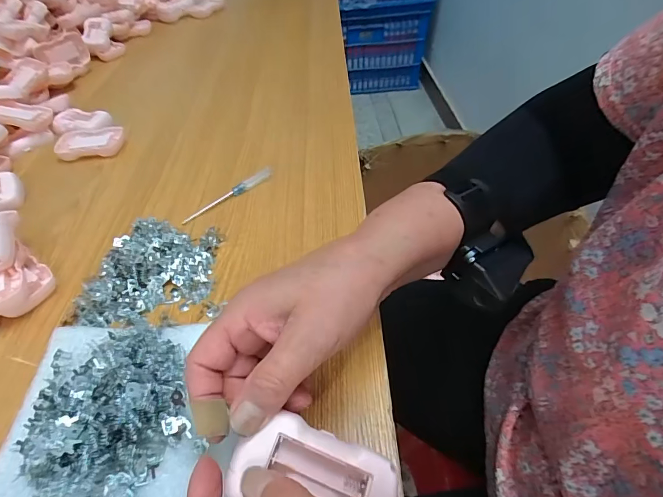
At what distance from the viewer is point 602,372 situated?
0.25 m

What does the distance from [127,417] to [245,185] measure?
0.28m

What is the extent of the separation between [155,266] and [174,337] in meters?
0.08

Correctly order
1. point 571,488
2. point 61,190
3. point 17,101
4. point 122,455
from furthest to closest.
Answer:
point 17,101, point 61,190, point 571,488, point 122,455

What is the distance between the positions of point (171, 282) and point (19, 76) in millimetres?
548

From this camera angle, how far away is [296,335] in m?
0.20

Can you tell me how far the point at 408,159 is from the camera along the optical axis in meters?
1.08

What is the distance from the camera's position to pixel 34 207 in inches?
17.03

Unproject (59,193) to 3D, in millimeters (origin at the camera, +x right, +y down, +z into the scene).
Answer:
(-347, -71, 461)

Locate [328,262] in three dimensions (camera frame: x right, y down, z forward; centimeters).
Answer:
(-0.2, 0.8, 22.2)

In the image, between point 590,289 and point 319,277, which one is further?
point 590,289

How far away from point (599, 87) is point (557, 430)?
23.0 cm

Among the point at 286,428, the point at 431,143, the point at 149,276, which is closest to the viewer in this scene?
the point at 286,428

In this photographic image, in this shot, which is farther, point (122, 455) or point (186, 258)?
point (186, 258)

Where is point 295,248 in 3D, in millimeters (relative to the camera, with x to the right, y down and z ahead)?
(-37, 0, 384)

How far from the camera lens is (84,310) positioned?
322 millimetres

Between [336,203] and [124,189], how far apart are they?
0.27 metres

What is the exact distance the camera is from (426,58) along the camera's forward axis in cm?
203.9

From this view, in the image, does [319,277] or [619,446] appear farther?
[619,446]

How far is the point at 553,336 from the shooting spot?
0.30 metres

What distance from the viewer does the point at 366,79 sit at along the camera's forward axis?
2.07m

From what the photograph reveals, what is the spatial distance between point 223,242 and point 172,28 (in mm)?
773

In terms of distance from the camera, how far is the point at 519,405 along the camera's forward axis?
1.068 ft
